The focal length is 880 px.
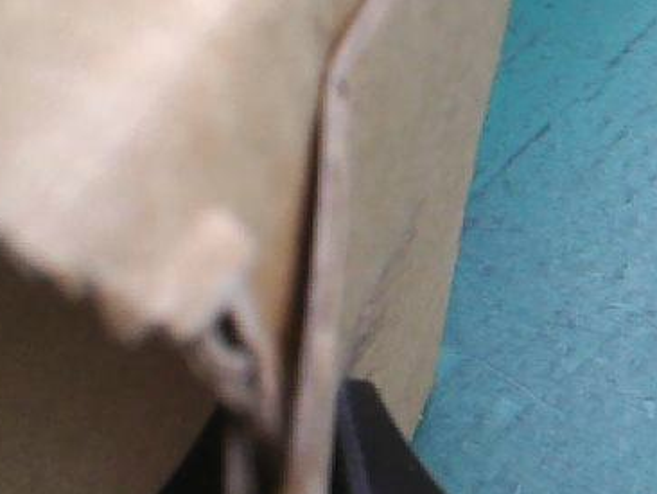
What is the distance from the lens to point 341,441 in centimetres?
10.2

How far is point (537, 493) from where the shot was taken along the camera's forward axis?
23.4 cm

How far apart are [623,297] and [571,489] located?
0.06 metres

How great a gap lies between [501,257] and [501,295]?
0.01m

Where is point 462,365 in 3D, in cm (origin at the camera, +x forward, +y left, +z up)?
(25.1, -3.7, -3.3)

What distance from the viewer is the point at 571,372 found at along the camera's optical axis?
9.74 inches

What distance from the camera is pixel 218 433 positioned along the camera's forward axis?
0.337 ft

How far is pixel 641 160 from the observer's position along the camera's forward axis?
275 mm

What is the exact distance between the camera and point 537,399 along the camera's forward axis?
245mm

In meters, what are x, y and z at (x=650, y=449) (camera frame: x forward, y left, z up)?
(0.237, -0.083, -0.052)

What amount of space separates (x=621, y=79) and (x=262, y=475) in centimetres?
23.4

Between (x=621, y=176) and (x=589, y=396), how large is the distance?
70 mm

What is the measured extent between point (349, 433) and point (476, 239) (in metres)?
0.17

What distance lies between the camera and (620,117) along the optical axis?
0.929 feet

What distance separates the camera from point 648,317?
253 millimetres

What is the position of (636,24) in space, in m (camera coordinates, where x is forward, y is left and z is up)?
(0.299, -0.102, 0.074)

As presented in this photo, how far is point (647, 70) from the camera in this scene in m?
0.29

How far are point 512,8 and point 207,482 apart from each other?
0.25 m
